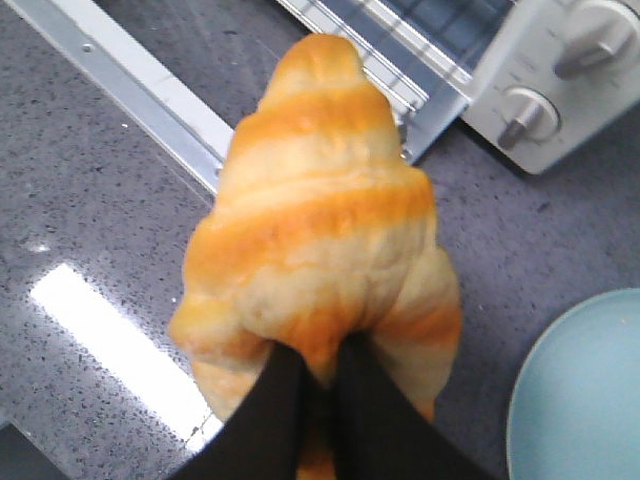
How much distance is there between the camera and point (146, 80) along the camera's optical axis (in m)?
0.340

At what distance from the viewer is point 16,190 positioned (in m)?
0.350

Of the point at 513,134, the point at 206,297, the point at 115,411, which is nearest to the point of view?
the point at 206,297

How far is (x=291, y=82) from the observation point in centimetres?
13.0

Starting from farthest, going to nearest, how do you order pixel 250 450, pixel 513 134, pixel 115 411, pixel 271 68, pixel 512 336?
pixel 271 68
pixel 512 336
pixel 115 411
pixel 513 134
pixel 250 450

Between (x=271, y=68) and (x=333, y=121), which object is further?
(x=271, y=68)

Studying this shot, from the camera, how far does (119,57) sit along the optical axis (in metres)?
0.342

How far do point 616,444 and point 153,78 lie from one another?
1.250ft

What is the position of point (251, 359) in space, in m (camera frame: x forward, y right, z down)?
(0.114, -0.015, 0.026)

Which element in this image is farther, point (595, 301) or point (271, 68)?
point (271, 68)

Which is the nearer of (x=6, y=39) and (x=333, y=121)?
(x=333, y=121)

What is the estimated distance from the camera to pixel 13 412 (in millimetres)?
316

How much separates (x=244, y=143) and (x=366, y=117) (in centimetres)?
3.1

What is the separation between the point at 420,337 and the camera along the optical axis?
12.4 centimetres

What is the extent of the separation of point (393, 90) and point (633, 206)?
0.196 metres

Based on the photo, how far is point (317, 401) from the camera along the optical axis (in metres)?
0.109

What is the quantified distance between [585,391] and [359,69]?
0.299 meters

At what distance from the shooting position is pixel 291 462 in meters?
0.069

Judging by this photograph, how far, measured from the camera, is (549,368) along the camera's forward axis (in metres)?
0.341

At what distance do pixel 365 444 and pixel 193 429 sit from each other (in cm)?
27.9

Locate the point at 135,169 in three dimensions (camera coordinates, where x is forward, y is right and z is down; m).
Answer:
(0.359, -0.128, -0.049)

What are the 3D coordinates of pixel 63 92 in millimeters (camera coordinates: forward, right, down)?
(369, -183, -105)

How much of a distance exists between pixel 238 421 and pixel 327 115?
0.238 ft
